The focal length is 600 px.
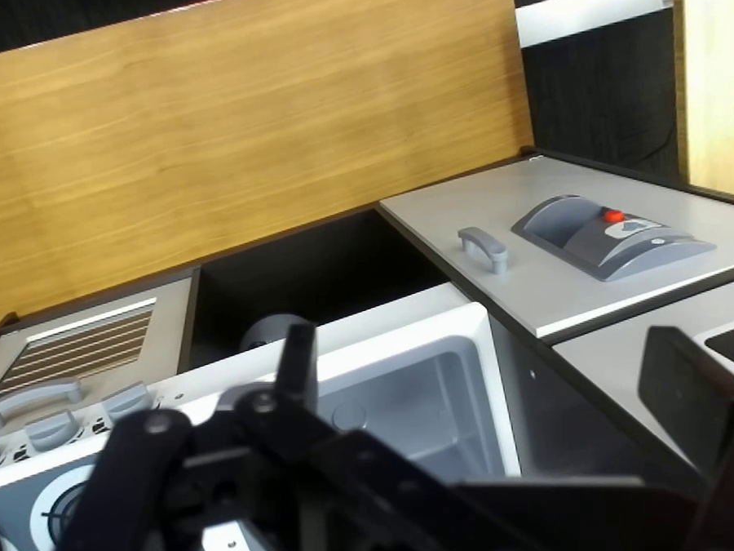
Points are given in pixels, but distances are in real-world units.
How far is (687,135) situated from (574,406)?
51.4cm

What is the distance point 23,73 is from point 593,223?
0.818 meters

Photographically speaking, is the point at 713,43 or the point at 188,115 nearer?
the point at 713,43

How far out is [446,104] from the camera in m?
1.048

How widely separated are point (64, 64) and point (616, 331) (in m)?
0.846

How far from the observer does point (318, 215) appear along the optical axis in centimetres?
104.0

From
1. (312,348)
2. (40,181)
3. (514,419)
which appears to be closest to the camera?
(312,348)

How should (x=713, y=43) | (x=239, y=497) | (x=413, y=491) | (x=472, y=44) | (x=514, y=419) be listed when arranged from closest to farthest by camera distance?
(x=413, y=491) → (x=239, y=497) → (x=514, y=419) → (x=713, y=43) → (x=472, y=44)

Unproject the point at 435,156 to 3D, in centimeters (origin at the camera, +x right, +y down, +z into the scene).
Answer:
(12.1, -21.2, 106.6)

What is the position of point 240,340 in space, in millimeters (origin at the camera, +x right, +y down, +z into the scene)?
(-206, 107, 982)

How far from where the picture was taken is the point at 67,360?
0.747 metres

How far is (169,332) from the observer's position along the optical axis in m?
0.727

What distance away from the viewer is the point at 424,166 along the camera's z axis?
1.066 m

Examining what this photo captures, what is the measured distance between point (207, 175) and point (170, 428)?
0.922 metres

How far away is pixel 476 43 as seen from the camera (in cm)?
103.4

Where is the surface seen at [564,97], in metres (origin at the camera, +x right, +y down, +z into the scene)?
(0.542, -0.488, 1.639)

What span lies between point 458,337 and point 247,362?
0.199m

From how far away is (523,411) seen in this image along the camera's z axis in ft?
1.802

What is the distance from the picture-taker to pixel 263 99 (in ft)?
3.178

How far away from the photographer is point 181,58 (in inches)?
36.32

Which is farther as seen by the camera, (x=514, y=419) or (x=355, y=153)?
(x=355, y=153)

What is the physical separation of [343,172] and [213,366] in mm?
537

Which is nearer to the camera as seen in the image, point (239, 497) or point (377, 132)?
point (239, 497)
